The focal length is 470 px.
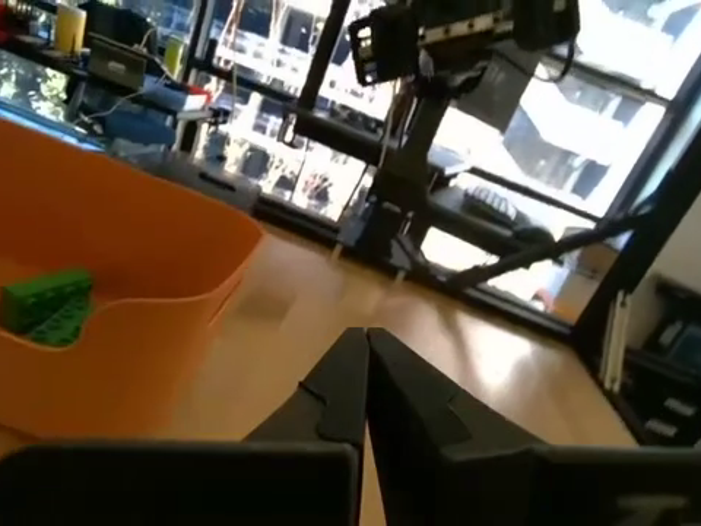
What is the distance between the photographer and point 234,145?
3.486m

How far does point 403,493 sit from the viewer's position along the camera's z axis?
0.073 meters

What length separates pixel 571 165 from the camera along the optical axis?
140.91 inches

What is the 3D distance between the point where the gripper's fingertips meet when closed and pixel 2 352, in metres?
0.220

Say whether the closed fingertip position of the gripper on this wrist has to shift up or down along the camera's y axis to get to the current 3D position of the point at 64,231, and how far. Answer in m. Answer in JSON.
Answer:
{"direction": "up", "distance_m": 0.047}

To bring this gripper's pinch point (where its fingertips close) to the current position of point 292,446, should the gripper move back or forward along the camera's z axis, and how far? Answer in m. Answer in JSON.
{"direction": "back", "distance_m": 0.073}

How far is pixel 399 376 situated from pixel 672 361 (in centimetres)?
92.9

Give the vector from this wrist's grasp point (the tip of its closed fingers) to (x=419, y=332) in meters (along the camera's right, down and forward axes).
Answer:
(0.084, 0.069, 0.499)

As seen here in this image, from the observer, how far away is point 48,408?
0.803 ft

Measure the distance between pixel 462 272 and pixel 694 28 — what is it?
11.749 feet

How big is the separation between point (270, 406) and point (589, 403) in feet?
1.445

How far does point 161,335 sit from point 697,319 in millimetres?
3992

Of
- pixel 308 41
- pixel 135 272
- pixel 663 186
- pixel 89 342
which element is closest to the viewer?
pixel 89 342

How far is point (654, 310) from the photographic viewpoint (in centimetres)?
343.3

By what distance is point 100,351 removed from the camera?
0.229 m

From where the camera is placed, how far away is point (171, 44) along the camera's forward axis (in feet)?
7.882

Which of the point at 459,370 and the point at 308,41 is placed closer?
the point at 459,370

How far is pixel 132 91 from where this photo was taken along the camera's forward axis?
6.208 ft

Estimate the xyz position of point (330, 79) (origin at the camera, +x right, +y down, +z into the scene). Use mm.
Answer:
(-54, -478, 1235)

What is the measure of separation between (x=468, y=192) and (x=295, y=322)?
929mm

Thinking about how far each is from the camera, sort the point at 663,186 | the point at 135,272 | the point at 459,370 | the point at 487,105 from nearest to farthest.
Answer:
1. the point at 135,272
2. the point at 459,370
3. the point at 663,186
4. the point at 487,105

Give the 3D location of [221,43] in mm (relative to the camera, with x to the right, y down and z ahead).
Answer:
(-938, -1586, 3359)

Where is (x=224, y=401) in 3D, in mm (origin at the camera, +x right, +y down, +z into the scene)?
(-98, 106, 356)

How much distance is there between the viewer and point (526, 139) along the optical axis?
3.553m

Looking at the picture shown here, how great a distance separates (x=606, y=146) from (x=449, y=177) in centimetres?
278.2

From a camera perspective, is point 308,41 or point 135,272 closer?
point 135,272
